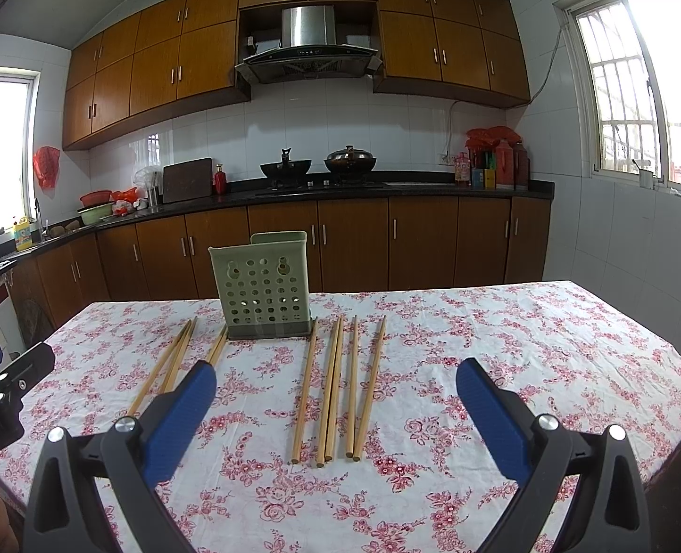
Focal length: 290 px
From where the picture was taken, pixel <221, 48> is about 1.3 m away.
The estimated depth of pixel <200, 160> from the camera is 1.8 m.
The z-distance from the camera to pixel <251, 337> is 0.4 m.
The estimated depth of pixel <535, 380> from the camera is 0.3 m.
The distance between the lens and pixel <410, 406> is 0.3 m.
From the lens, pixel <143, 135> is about 1.7 m away.
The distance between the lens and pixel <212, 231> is 1.5 m.
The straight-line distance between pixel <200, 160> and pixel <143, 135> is 0.7 m.
